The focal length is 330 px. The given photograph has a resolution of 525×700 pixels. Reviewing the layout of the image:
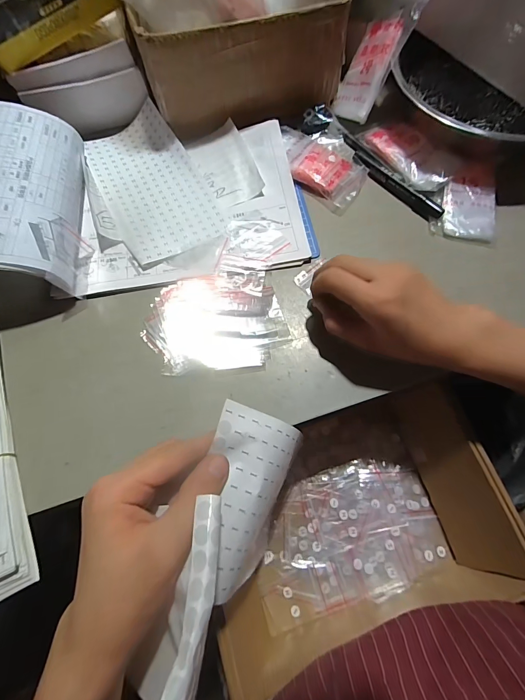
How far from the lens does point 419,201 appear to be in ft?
1.22

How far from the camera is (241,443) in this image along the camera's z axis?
25.0 cm

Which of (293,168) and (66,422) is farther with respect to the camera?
(293,168)

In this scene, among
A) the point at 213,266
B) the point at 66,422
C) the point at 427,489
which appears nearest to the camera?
the point at 66,422

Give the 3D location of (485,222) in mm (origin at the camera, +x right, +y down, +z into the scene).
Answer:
(251, -146, 360)

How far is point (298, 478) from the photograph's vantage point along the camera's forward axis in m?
0.44

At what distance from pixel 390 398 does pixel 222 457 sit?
0.28 m

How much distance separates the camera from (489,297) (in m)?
0.35

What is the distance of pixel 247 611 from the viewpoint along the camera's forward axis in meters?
0.40

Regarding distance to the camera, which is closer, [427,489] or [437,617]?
[437,617]

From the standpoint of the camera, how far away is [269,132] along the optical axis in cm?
40.5

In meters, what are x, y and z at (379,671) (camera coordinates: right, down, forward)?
(0.075, 0.204, 0.234)

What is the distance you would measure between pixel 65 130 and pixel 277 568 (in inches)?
22.61

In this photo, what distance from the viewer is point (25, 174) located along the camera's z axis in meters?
0.33

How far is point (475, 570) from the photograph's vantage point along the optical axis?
14.97 inches

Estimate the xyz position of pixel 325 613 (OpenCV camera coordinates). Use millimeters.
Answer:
(69, 285, 393)

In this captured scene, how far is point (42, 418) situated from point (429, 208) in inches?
18.33

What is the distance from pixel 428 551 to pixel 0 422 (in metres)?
0.47

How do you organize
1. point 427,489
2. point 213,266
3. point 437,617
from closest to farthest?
point 437,617 → point 213,266 → point 427,489

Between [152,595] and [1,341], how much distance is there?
300 mm

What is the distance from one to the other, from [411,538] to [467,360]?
25.1cm

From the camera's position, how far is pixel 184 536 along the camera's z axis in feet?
0.65

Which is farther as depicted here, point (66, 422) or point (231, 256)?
point (231, 256)
